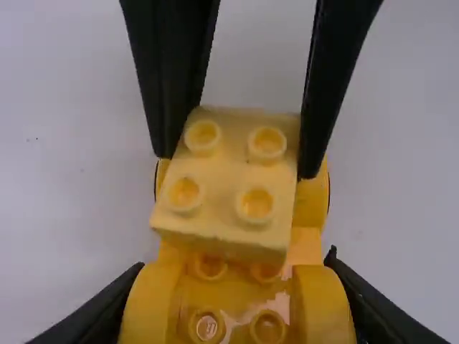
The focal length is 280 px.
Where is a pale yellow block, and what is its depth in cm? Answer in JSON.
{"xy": [209, 226], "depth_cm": 7.1}
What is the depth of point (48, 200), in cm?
11.8
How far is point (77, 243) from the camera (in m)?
0.109
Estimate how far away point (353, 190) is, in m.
0.122
